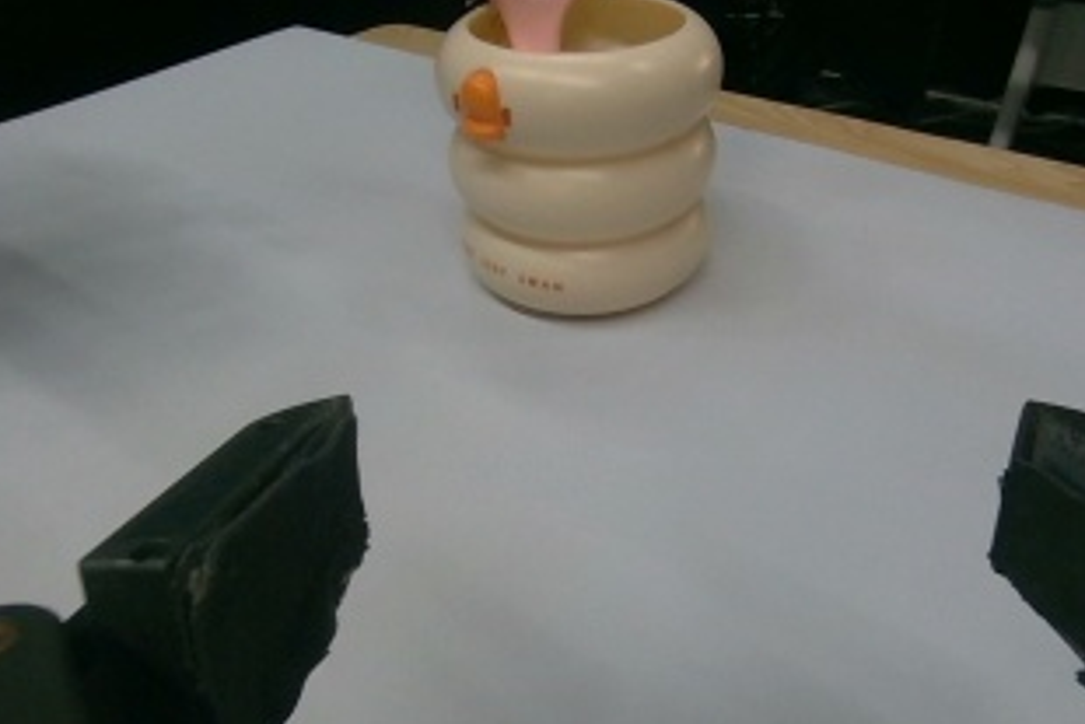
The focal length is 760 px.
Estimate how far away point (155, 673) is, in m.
0.061
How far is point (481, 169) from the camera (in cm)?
26.6
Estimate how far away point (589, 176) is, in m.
0.257
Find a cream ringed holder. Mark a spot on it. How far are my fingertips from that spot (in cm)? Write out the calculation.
Where the fingertips would meet: pixel (660, 442), depth: about 11.2 cm
Cream ringed holder: pixel (582, 145), depth: about 24.7 cm
Forward = object depth - fingertip depth = 24.7 - 11.2 = 13.5 cm
Right of the fingertips: about -1.5 cm
Down from the fingertips: about -8.9 cm
Distance = sqrt(forward^2 + right^2 + down^2) = sqrt(13.5^2 + (-1.5)^2 + (-8.9)^2) = 16.2 cm
